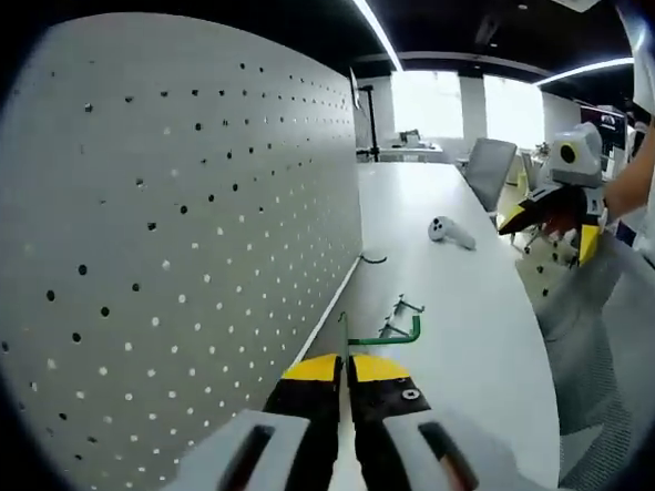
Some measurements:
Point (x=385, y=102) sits 179 inches from the camera.
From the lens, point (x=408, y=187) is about 40 inches away.
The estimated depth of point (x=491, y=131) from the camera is 156 inches.
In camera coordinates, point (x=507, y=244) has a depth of 74 inches.
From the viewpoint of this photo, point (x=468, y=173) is 45 inches away.
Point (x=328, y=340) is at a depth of 12 inches.
